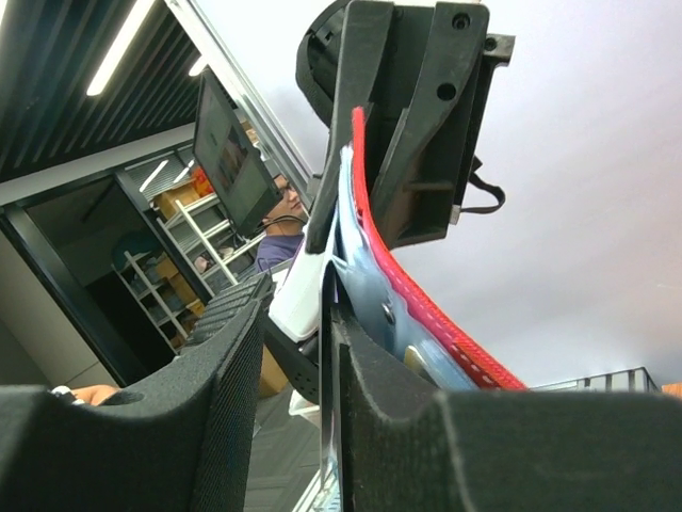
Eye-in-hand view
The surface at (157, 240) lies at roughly 4413mm from the camera.
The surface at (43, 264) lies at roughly 3749mm from the camera.
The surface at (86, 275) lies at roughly 4197mm from the camera.
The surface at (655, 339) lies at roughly 632mm from the camera.
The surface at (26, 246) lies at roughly 3712mm from the camera.
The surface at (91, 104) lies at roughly 3530mm from the camera.
